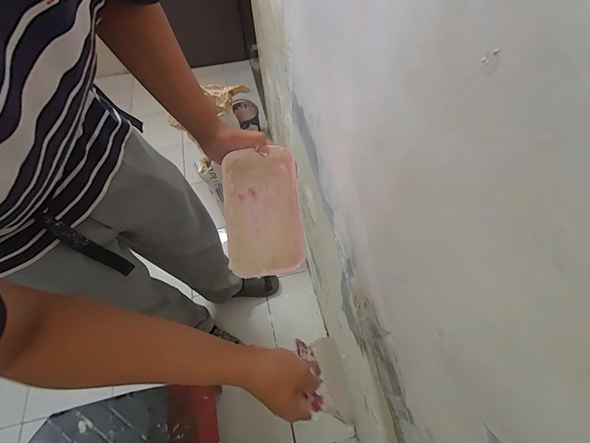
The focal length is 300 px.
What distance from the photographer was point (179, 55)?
43.5 centimetres

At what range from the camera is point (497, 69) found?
0.528ft

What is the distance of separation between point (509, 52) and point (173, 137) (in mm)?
1768

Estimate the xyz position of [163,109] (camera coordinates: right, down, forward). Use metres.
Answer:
(-0.739, -0.625, 1.703)

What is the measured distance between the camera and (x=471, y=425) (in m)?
0.275

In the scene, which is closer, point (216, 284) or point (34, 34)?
point (34, 34)

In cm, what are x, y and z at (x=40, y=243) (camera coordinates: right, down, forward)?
(-38.1, 3.3, 45.5)

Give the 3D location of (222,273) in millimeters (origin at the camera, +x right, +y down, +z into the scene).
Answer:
(-262, 187, 1093)

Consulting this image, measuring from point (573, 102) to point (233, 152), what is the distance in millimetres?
383

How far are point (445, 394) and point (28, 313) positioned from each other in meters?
0.433

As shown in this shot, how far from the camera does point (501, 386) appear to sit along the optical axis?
0.714 ft

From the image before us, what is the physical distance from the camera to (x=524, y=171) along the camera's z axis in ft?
0.526

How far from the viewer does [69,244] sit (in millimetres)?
484

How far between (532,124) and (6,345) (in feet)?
1.469

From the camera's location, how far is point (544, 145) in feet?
0.482

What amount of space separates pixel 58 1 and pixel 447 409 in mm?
511

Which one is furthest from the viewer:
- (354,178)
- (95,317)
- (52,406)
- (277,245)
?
(52,406)

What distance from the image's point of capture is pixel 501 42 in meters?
0.155

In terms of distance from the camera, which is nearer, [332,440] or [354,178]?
[354,178]

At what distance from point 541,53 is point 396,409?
52.1 cm

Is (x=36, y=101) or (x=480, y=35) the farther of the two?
(x=36, y=101)

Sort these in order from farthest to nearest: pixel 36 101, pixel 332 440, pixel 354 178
1. pixel 332 440
2. pixel 354 178
3. pixel 36 101

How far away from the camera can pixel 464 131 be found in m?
0.191
